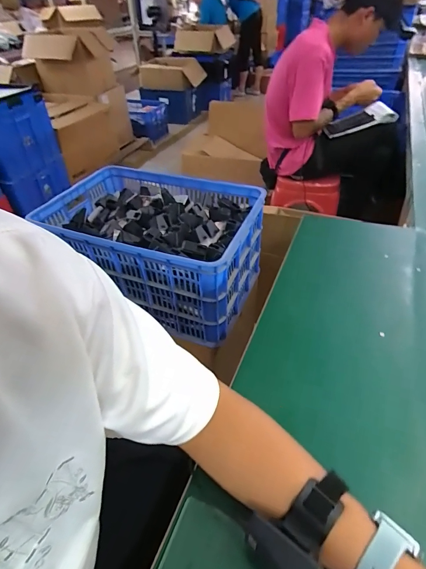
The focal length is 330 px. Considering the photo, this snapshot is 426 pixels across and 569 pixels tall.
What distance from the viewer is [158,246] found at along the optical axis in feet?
2.837

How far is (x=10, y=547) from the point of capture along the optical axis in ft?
0.990

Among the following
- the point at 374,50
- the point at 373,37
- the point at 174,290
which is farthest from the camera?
the point at 374,50

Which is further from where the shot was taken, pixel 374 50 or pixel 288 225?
pixel 374 50

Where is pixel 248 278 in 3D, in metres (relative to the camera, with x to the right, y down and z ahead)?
(0.116, -0.020, 1.079)

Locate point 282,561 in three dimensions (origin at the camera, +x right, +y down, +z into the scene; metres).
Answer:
(0.058, 0.230, 0.278)

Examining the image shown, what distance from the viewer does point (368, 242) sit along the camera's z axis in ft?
2.310

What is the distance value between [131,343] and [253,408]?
16.7 centimetres

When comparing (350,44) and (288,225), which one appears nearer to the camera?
(288,225)

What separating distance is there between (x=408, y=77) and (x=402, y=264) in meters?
2.014

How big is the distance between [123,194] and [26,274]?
3.214 ft

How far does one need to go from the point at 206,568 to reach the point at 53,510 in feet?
0.940

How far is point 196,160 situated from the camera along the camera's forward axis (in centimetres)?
224.3

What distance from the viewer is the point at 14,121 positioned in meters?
1.966

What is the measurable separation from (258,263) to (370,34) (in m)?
0.999

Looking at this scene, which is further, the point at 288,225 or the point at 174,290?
the point at 288,225

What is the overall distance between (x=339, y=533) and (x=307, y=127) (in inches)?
54.20

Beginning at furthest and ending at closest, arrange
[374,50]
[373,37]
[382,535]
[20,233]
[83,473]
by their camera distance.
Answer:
1. [374,50]
2. [373,37]
3. [83,473]
4. [382,535]
5. [20,233]

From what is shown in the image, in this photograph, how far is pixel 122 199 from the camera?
3.707 ft

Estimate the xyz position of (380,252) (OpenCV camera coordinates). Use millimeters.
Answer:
(342, -66, 679)

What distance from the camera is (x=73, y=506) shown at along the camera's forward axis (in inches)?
13.60

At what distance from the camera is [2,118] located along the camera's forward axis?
1.933 meters

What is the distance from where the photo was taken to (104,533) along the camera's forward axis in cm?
53.4
